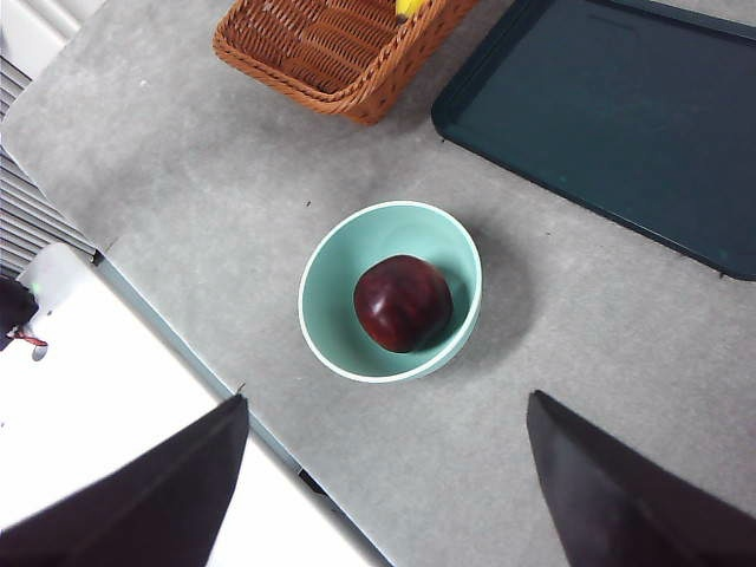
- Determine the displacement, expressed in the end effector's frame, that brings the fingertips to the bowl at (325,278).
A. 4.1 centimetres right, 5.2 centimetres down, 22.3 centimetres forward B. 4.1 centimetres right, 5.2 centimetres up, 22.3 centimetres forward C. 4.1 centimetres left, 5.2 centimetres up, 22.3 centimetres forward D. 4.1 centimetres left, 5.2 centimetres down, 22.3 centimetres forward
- D. 4.1 centimetres left, 5.2 centimetres down, 22.3 centimetres forward
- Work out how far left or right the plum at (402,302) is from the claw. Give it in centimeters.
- 0.8 centimetres right.
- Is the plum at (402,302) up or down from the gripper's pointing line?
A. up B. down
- B. down
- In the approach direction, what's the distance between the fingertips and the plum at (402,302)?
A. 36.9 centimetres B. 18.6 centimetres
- B. 18.6 centimetres
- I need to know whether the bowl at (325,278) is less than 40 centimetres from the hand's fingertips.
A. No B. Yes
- B. Yes
